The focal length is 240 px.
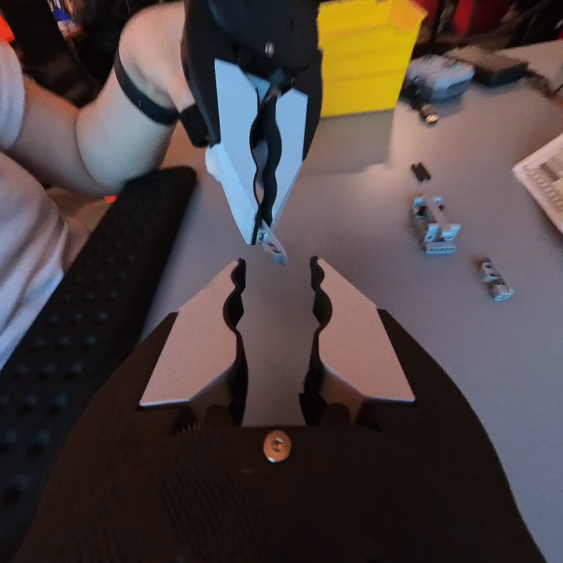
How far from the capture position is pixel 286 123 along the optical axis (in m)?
0.156

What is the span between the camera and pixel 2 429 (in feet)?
0.507

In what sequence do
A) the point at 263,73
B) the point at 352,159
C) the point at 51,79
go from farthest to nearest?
the point at 51,79, the point at 352,159, the point at 263,73

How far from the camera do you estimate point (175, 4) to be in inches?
6.44

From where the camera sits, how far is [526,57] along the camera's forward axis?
41.9 centimetres

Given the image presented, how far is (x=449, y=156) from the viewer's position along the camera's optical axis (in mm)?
290

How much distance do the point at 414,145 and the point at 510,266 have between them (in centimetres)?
20.6

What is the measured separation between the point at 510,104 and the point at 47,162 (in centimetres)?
62.9

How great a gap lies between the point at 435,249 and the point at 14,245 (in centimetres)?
38.4

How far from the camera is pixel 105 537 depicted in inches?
1.54

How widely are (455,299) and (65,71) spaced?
2811 millimetres

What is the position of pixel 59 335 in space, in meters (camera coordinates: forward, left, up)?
(0.191, 0.180, -0.044)

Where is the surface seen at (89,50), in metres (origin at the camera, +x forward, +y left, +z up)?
(2.344, 1.907, 2.295)

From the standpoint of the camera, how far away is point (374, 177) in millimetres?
288

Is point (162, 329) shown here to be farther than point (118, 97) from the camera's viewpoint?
No

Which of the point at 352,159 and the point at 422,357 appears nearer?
the point at 422,357

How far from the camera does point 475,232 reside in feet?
0.721

